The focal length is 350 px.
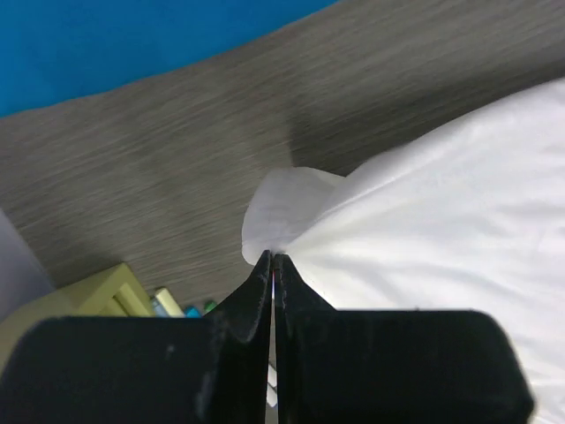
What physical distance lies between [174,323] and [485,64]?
28.1cm

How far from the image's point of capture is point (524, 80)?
9.49 inches

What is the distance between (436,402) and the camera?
0.029m

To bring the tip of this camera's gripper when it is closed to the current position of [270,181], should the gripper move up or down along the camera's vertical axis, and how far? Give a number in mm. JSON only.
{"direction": "up", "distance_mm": 44}

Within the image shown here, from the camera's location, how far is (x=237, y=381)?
0.046 meters

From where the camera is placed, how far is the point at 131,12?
131mm

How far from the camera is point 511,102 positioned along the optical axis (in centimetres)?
24.1

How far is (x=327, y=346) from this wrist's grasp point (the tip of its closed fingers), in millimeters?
117

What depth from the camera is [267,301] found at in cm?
9.3

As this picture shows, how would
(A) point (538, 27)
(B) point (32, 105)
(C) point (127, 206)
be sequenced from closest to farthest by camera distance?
(B) point (32, 105) → (A) point (538, 27) → (C) point (127, 206)

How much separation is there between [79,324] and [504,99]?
0.292m

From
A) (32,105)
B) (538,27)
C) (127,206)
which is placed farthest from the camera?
(127,206)

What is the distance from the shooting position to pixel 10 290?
343mm

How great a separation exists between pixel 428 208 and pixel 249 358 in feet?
0.839

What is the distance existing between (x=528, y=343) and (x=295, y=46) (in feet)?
1.063

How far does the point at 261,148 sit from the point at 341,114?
6.8cm

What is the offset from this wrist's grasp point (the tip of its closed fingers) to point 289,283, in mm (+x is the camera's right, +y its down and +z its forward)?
(5, 3, -45)

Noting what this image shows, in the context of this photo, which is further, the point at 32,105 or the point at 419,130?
the point at 419,130

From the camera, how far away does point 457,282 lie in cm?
29.5

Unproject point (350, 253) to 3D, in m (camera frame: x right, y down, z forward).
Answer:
(0.055, 0.033, 0.284)

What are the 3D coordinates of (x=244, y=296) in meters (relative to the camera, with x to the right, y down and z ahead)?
(-0.010, 0.022, 0.094)

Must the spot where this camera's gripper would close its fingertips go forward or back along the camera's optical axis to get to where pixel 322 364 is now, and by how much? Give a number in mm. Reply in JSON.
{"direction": "back", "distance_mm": 117}

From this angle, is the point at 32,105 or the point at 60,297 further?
the point at 60,297

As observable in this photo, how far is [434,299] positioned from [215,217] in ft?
0.670

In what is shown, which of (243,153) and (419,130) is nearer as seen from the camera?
(419,130)

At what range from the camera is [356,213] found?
26.7 cm

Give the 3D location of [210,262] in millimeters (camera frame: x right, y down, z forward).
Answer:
(-69, 46, 329)
